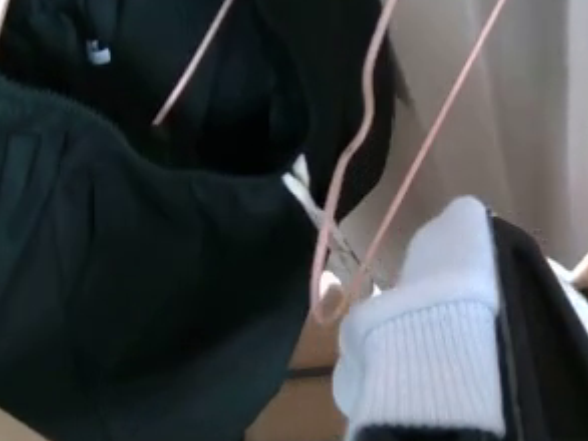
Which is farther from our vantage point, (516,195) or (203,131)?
(516,195)

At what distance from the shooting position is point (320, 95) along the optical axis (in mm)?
513

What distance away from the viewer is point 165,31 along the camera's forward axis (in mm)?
521

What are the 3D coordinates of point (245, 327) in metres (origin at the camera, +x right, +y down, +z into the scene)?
(-0.039, 0.092, 0.570)

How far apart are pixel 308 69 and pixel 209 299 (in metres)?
0.194

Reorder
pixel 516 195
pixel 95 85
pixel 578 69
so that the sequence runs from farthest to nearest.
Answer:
pixel 516 195 > pixel 578 69 > pixel 95 85

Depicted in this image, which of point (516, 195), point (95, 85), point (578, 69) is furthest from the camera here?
point (516, 195)

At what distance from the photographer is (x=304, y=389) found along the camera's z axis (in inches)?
57.55

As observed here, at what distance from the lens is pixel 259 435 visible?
144.1 centimetres

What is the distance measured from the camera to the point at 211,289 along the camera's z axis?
53.5 cm

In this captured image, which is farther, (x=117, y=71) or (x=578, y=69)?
(x=578, y=69)

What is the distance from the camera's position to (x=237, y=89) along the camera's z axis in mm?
546

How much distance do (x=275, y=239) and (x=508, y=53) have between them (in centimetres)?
49.2

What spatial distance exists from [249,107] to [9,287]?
22.1cm

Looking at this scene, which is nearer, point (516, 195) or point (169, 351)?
point (169, 351)

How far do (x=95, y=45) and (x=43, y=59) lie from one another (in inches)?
1.60

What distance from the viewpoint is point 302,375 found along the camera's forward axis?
1.475 meters

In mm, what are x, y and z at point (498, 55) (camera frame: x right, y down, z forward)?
(274, -224, 863)

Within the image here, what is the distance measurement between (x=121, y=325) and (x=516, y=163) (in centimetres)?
79.2

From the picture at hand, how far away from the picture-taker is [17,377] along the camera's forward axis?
462 mm

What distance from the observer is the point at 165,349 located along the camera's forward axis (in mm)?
520

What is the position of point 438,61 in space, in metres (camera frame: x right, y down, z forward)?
(0.191, -0.211, 0.865)

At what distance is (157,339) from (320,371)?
995 mm
